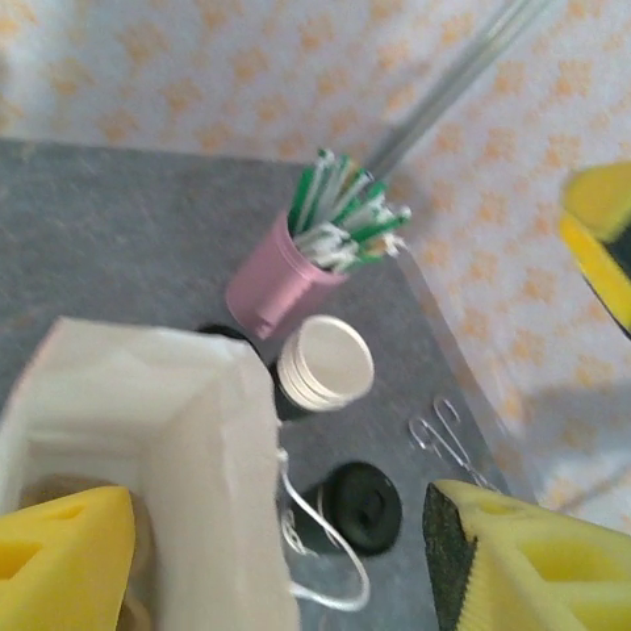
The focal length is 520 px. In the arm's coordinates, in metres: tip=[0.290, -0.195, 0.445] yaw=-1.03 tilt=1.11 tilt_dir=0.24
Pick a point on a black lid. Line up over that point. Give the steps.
Black lid: pixel (362, 502)
Going straight down, the gripper lands at: (5, 616)
Gap right in the image ≈ 0.267 m
Gap up in the image ≈ 0.094 m
Image right, in the arm's axes = (cos(yaw), sin(yaw)) = (cos(-1.03), sin(-1.03)) = (0.515, -0.857)
Image up, in the arm's axes = (-sin(yaw), cos(yaw)) = (0.857, 0.515)
Move = gap right × image right + gap up × image up = 0.267 × (0.515, -0.857) + 0.094 × (0.857, 0.515) = (0.218, -0.180) m
New position = tip + move = (0.290, -0.195) + (0.218, -0.180) = (0.508, -0.375) m
Length of the move = √(0.218² + (-0.180)²) = 0.283 m
Lined up to begin with (within 0.02 m)? 0.283 ≥ 0.02, so no
